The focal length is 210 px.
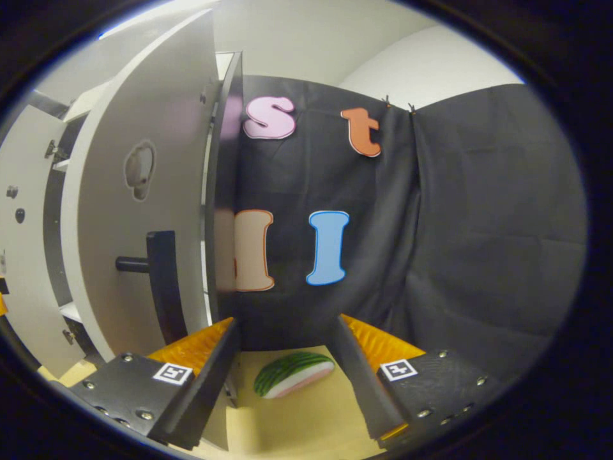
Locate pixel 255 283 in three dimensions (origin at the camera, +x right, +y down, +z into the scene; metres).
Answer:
(-0.180, 0.218, 0.686)

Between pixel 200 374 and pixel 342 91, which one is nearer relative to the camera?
pixel 200 374

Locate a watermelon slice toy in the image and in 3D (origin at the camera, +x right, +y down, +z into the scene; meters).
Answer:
[292, 374], at (-0.026, 0.499, 0.480)

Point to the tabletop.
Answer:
[289, 421]

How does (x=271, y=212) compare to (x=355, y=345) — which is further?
(x=271, y=212)

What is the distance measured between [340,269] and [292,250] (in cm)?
21.3

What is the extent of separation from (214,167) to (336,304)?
728 mm

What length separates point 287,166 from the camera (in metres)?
0.688

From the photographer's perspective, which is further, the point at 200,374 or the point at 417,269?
the point at 417,269

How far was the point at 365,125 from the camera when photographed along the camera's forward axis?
78.2 cm

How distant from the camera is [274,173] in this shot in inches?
26.63

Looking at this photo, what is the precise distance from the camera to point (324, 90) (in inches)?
28.70

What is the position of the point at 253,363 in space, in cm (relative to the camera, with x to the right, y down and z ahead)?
(-20.1, 62.1, 65.2)

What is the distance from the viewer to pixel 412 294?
816 mm

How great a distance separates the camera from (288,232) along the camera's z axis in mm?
708

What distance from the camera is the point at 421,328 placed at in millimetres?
719

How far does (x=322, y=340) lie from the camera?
781mm

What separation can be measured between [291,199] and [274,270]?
0.292 metres

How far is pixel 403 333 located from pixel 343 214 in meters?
0.727
